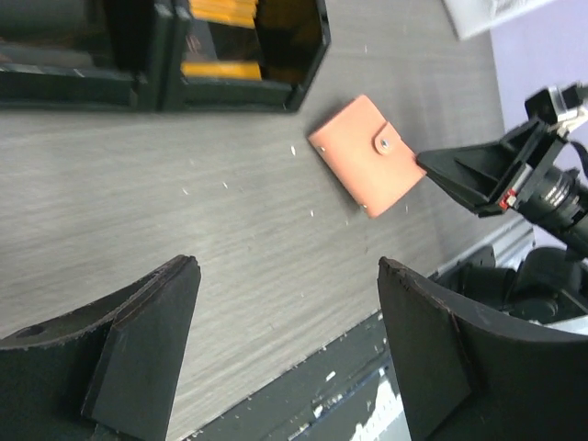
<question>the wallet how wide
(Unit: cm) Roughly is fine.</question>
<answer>10 cm</answer>
